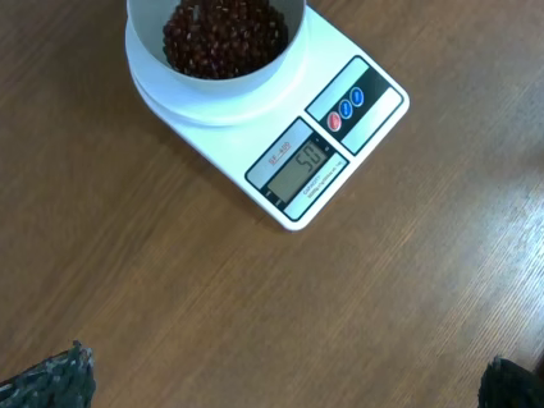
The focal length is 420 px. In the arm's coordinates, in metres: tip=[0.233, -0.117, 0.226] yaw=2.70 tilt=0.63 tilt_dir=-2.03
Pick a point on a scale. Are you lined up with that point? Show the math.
Scale: pixel (288, 136)
Where the gripper would land if lowered straight down: (287, 325)
Error right in the image ≈ -0.002 m
Error up in the image ≈ 0.149 m
Image right, in the arm's axes = (cos(yaw), sin(yaw)) = (cos(2.70), sin(2.70)) = (-0.904, 0.427)
Image up, in the arm's axes = (-sin(yaw), cos(yaw)) = (-0.427, -0.904)
Move = error right × image right + error up × image up = -0.002 × (-0.904, 0.427) + 0.149 × (-0.427, -0.904) = (-0.062, -0.136) m
New position = tip + move = (0.233, -0.117) + (-0.062, -0.136) = (0.171, -0.253) m
Distance to move = √((-0.062)² + (-0.136)²) = 0.149 m
Lined up (within 0.02 m)? 0.149 ≥ 0.02, so no
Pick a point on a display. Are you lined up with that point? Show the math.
Display: pixel (309, 159)
Where the gripper would land if lowered straight down: (287, 325)
Error right in the image ≈ 0.015 m
Error up in the image ≈ 0.131 m
Image right, in the arm's axes = (cos(yaw), sin(yaw)) = (cos(2.70), sin(2.70)) = (-0.904, 0.427)
Image up, in the arm's axes = (-sin(yaw), cos(yaw)) = (-0.427, -0.904)
Move = error right × image right + error up × image up = 0.015 × (-0.904, 0.427) + 0.131 × (-0.427, -0.904) = (-0.069, -0.112) m
New position = tip + move = (0.233, -0.117) + (-0.069, -0.112) = (0.164, -0.229) m
Distance to move = √((-0.069)² + (-0.112)²) = 0.132 m
Lined up (within 0.02 m)? 0.132 ≥ 0.02, so no
